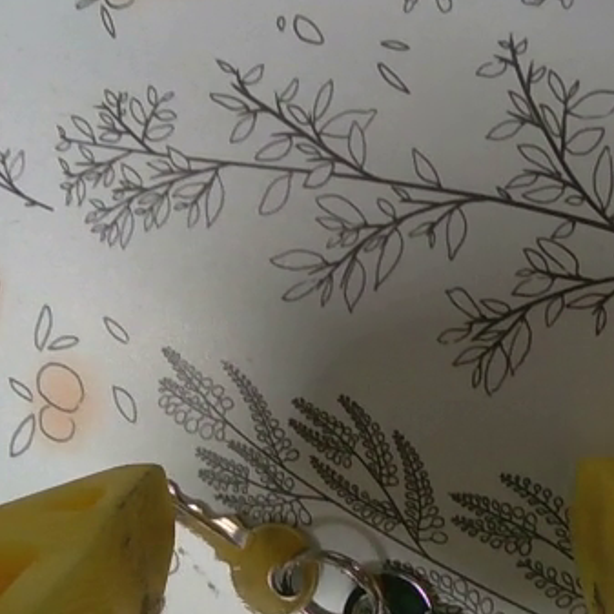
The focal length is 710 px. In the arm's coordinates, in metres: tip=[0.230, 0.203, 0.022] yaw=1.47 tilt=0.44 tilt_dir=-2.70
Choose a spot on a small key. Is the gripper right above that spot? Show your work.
Small key: at (257, 551)
Spot straight below the gripper: (388, 462)
Gap right in the image ≈ -0.020 m
Gap up in the image ≈ -0.016 m
Image right, in the arm's axes = (cos(yaw), sin(yaw)) = (cos(1.47), sin(1.47)) = (0.101, 0.995)
Image up, in the arm's axes = (-sin(yaw), cos(yaw)) = (-0.995, 0.101)
Move = gap right × image right + gap up × image up = -0.020 × (0.101, 0.995) + (-0.016) × (-0.995, 0.101) = (0.014, -0.022) m
Target = tip + move = (0.230, 0.203) + (0.014, -0.022) = (0.244, 0.181) m
Length of the move = √(0.014² + (-0.022)²) = 0.026 m
Lined up (within 0.02 m)? 0.026 ≥ 0.02, so no
